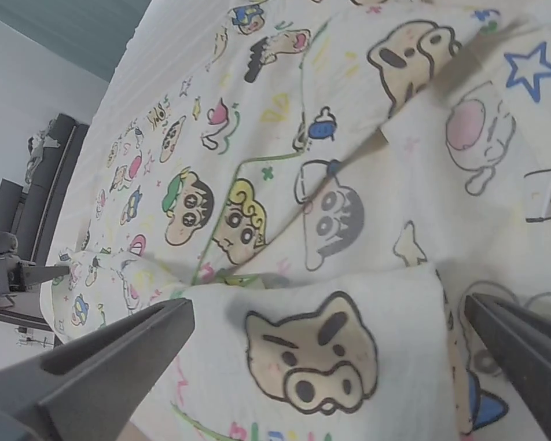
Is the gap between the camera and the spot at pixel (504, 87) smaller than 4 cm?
No
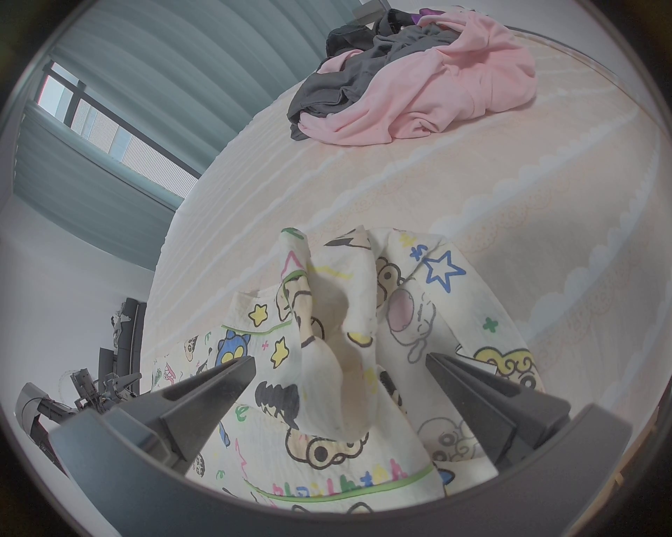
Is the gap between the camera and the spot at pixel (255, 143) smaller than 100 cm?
Yes
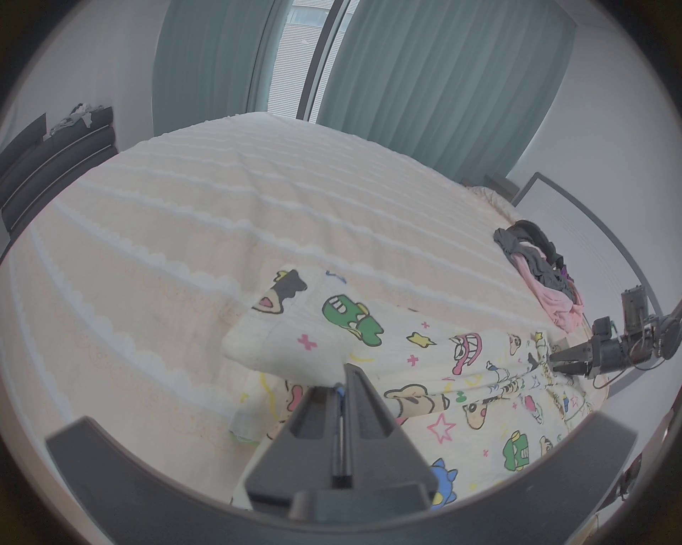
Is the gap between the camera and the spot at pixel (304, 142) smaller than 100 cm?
Yes
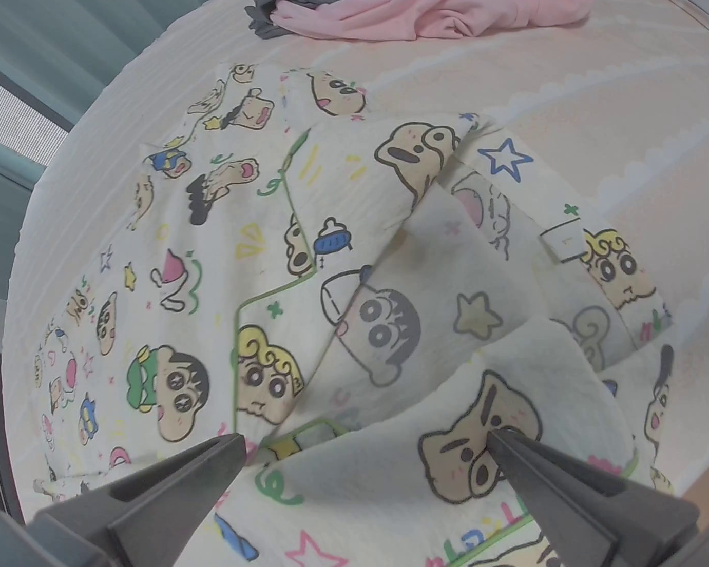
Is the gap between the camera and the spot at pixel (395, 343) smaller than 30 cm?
Yes
